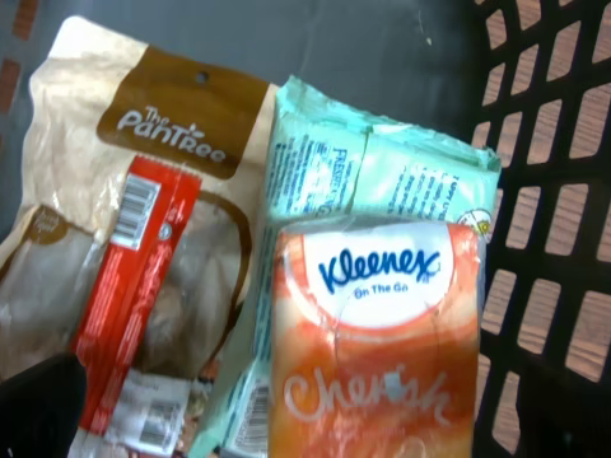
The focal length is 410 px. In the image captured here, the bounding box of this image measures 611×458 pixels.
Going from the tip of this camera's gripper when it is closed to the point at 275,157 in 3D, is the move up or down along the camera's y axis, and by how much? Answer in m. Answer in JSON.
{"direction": "up", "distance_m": 0.056}

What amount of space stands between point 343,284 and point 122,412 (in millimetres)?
154

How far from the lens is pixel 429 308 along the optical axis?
101mm

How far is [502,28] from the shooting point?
8.28 inches

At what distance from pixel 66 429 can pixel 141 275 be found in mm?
107

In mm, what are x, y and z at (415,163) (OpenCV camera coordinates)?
(33, -20, 124)

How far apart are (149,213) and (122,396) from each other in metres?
0.088

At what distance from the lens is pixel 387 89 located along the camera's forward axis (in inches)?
9.33

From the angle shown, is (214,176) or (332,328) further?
(214,176)

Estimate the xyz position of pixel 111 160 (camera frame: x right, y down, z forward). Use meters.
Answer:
(-0.093, -0.033, 0.196)

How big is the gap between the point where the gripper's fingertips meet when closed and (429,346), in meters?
0.034

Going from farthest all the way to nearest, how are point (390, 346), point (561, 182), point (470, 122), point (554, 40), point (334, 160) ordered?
1. point (470, 122)
2. point (554, 40)
3. point (561, 182)
4. point (334, 160)
5. point (390, 346)

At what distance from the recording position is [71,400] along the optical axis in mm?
89

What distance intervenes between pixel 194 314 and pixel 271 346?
0.113 m

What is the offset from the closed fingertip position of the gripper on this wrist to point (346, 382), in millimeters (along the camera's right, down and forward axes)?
(13, 4, 6)

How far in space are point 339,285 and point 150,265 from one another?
0.119 metres

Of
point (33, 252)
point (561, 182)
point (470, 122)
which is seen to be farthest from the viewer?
point (470, 122)

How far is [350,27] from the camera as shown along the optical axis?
0.770 ft

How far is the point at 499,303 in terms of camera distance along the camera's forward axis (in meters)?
0.170

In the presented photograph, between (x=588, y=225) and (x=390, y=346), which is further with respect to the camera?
(x=588, y=225)

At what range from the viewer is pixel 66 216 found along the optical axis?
201 millimetres

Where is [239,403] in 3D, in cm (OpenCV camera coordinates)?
(-2.0, 5.4, 12.7)

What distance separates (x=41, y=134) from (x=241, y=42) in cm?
11.4

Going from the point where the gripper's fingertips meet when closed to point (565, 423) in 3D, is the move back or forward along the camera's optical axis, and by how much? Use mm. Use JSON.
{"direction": "back", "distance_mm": 21}

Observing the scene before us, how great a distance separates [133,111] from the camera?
0.202m

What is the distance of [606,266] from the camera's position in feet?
0.421

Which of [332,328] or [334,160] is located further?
[334,160]
